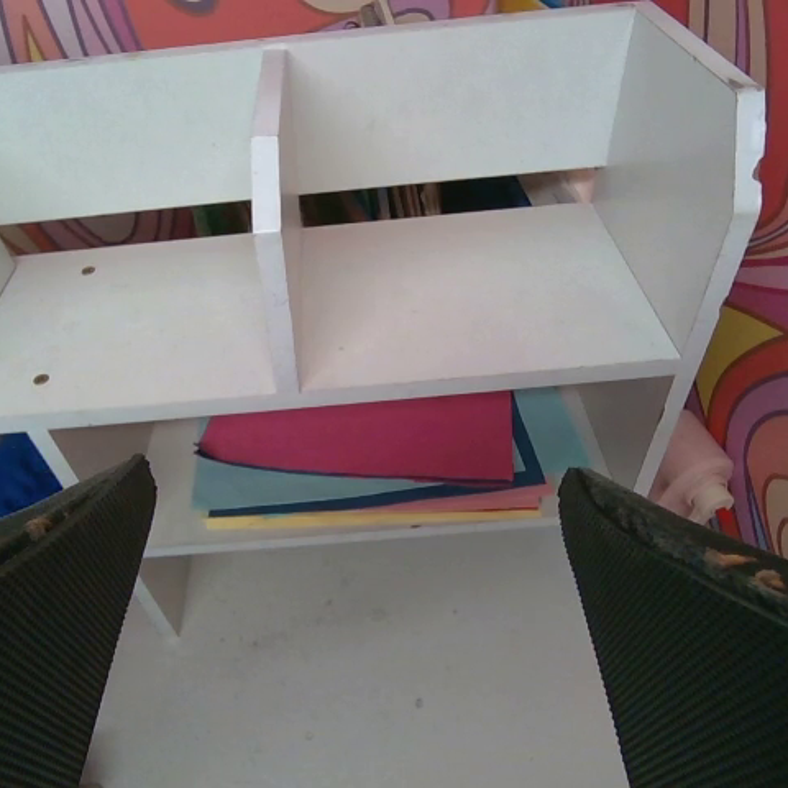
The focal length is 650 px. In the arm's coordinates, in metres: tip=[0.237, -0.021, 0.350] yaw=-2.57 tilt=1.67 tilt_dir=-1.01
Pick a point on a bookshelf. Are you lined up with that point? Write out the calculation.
Bookshelf: pixel (96, 352)
Going straight down, the gripper lands at: (382, 662)
Gap right in the image ≈ -0.149 m
Gap up in the image ≈ 0.166 m
Image right, in the arm's axes = (cos(yaw), sin(yaw)) = (cos(-2.57), sin(-2.57)) = (-0.841, -0.541)
Image up, in the arm's axes = (-sin(yaw), cos(yaw)) = (0.541, -0.841)
Move = gap right * image right + gap up * image up = -0.149 * (-0.841, -0.541) + 0.166 * (0.541, -0.841) = (0.215, -0.059) m
New position = tip + move = (0.237, -0.021) + (0.215, -0.059) = (0.452, -0.080) m
Length of the move = sqrt(0.215^2 + (-0.059)^2) = 0.223 m
Lined up (within 0.02 m)? 0.223 >= 0.02, so no
